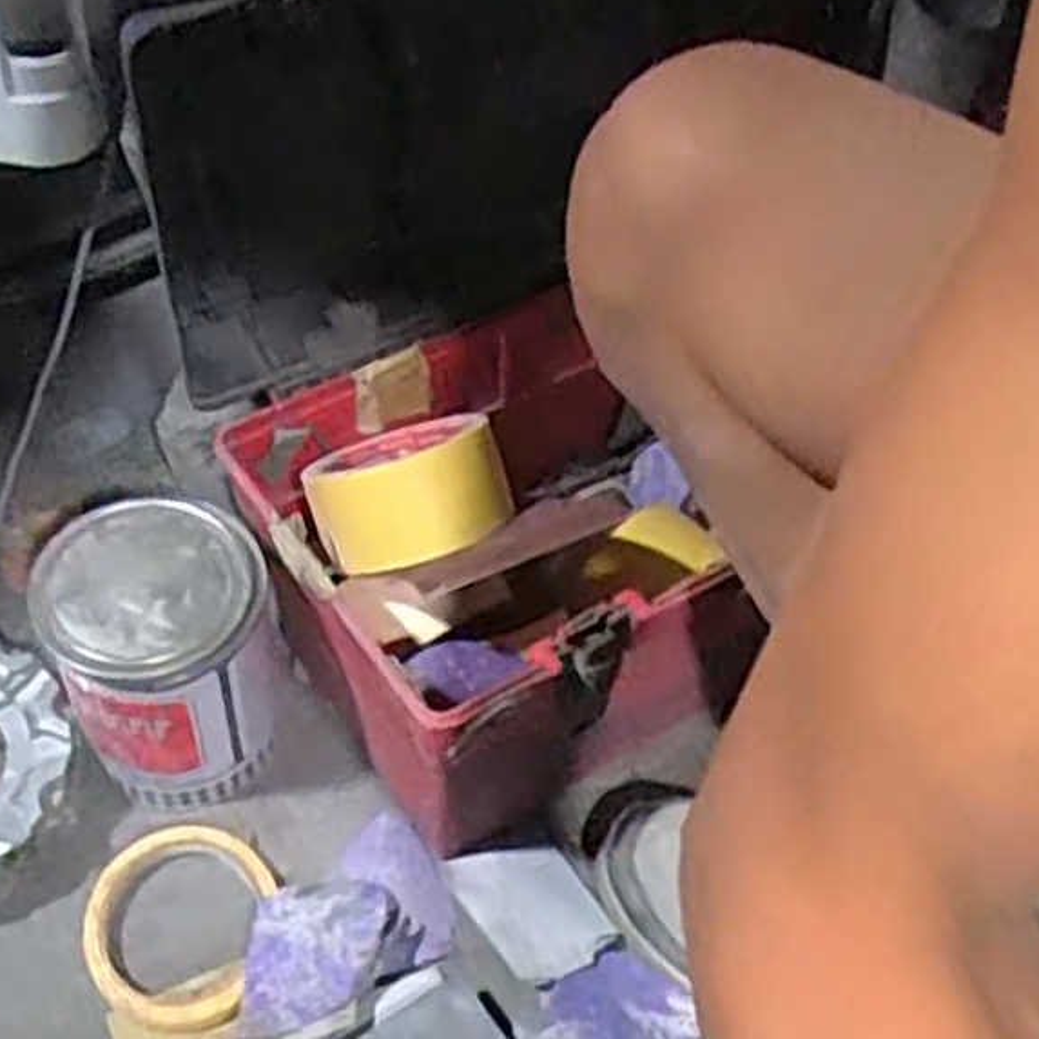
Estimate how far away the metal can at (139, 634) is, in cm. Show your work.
Opposite edges: (159, 495), (159, 812)
Real span ≈ 15.5 cm
Span in the image = 812 - 495 = 317 px
Focal length ≈ 1280 px
Distance = focal length * real span / span in the image = 1280 * 15.5 / 317 = 62.6 cm
